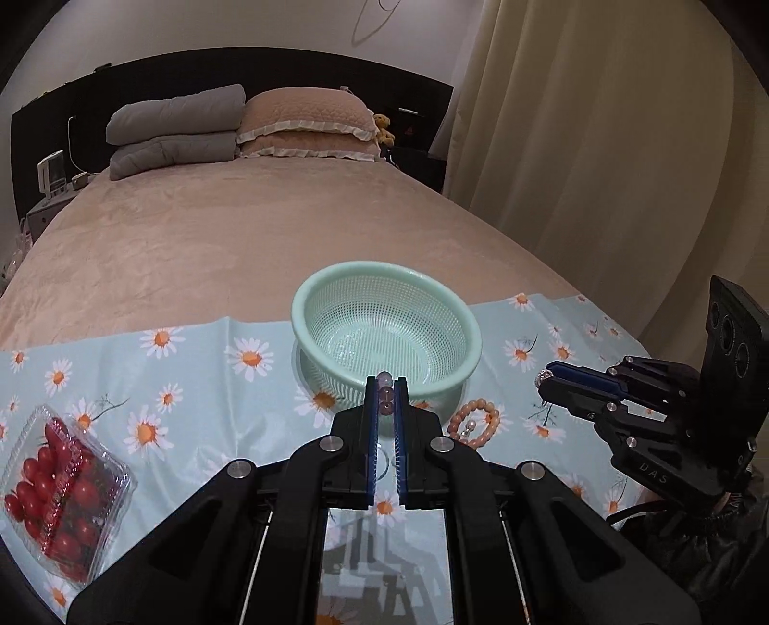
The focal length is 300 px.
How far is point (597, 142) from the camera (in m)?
0.821
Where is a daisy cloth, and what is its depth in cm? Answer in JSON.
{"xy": [192, 385], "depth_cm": 26.3}
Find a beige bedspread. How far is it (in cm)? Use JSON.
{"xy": [241, 241], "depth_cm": 50.3}
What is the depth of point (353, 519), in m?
0.210
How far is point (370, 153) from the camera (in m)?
1.277
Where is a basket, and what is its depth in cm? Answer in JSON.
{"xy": [385, 332], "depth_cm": 40.2}
